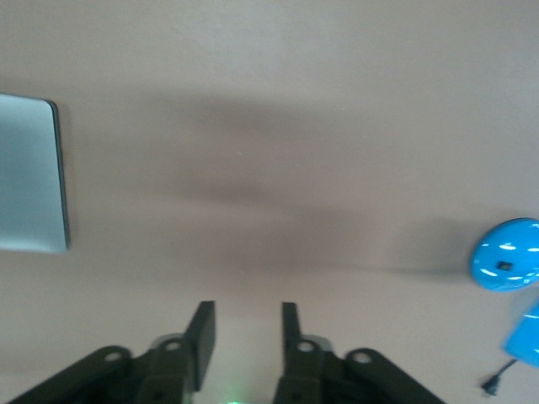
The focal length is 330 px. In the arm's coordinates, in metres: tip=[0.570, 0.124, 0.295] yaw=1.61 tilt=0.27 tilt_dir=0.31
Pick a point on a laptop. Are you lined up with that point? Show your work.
Laptop: at (31, 176)
Where the gripper would land: (244, 166)
Offset right in the image ~ -0.273 m
Offset up in the image ~ 0.000 m
Image right, in the arm's axes = (cos(yaw), sin(yaw)) = (cos(1.61), sin(1.61)) = (-0.039, 0.999)
Image up, in the arm's axes = (-sin(yaw), cos(yaw)) = (-0.999, -0.039)
Move = offset right * image right + offset up * image up = -0.273 * (-0.039, 0.999) + 0.000 * (-0.999, -0.039) = (0.011, -0.273) m
Target = tip + move = (0.570, 0.124) + (0.011, -0.273) = (0.581, -0.149) m
Distance to move = sqrt(0.011**2 + (-0.273)**2) = 0.273 m
Lined up (within 0.02 m)? 0.273 >= 0.02, so no
